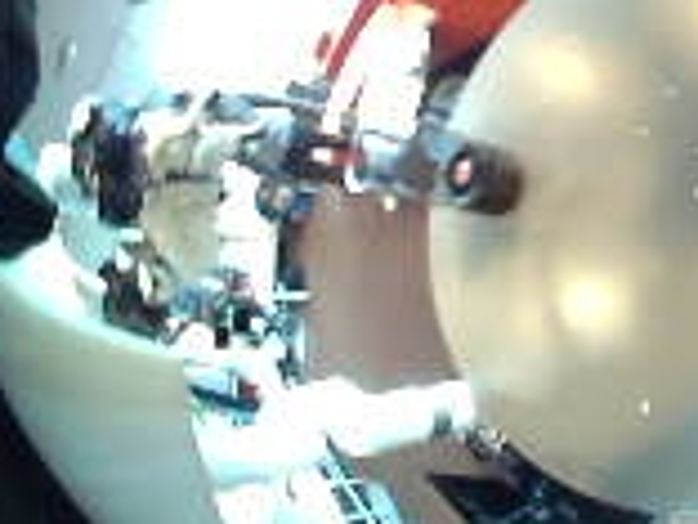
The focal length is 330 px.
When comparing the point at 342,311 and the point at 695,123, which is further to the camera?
the point at 342,311

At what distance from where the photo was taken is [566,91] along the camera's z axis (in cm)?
39.3

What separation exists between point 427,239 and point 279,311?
3.742m

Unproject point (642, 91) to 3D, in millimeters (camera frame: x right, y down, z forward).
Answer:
(352, -192, 269)

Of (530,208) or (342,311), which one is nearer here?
(530,208)

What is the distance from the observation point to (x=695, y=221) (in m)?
0.232

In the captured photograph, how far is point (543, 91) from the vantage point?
1.436ft

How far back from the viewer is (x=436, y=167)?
0.455 metres

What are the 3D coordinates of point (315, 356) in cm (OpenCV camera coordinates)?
(-47.9, 118.4, 477.4)

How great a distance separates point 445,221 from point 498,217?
169mm

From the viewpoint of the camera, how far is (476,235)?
0.607 meters

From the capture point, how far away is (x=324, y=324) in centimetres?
440.9

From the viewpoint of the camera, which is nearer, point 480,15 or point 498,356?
point 498,356

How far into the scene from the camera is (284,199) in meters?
5.313

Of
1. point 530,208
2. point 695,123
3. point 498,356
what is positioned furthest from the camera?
point 498,356

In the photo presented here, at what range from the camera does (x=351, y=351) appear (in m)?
3.568

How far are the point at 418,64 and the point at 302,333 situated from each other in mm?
4475

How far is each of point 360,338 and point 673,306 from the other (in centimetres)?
312.8

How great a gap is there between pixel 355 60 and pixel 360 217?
1502 mm

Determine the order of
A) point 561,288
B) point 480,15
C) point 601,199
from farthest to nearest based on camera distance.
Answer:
1. point 480,15
2. point 561,288
3. point 601,199

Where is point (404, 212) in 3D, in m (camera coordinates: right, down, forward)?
(0.411, -0.362, 2.625)

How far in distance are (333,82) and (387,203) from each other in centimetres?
279.4

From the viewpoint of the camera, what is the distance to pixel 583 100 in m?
0.361
